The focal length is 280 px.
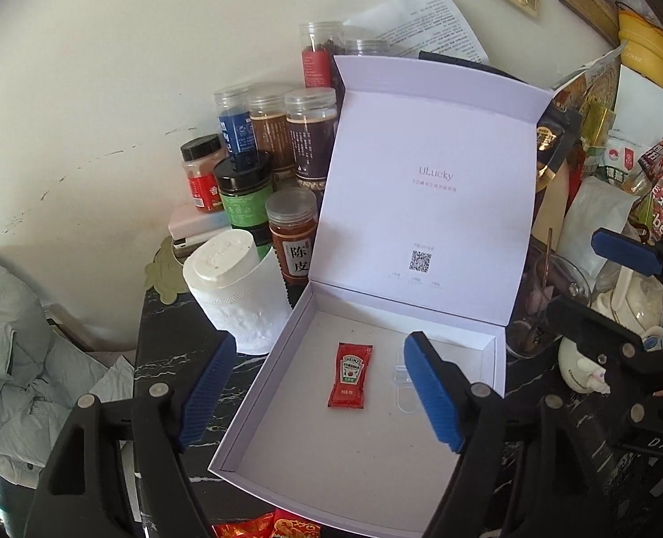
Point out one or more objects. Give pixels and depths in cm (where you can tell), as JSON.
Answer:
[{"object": "white gift box", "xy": [258, 402], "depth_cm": 23.3}, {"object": "glass cup", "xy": [534, 304]}, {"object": "white teapot", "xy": [636, 303]}, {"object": "white paper roll", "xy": [235, 294], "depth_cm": 22.0}, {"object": "red Heinz ketchup packet", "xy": [350, 377], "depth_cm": 27.4}]

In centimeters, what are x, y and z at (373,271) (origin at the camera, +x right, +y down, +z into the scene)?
(4.3, 0.3, 28.0)

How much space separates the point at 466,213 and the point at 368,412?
0.723ft

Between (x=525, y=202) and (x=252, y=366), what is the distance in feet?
1.135

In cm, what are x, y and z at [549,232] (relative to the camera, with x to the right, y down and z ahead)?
(23.9, -3.7, 23.0)

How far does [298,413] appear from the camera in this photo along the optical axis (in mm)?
253

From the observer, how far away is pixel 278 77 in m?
0.324

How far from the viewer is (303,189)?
318mm

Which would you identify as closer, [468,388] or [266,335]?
[468,388]

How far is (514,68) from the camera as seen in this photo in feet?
1.171

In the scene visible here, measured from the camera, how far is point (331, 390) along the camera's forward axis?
0.270 m

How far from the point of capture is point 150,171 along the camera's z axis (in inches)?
14.18

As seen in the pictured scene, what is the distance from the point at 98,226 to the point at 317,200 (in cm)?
43.0

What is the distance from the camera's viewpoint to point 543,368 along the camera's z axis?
0.848ft

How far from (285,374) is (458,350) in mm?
198

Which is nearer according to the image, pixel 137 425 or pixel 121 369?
pixel 137 425

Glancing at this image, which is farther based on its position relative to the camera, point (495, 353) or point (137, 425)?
point (495, 353)

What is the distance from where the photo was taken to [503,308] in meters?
0.243
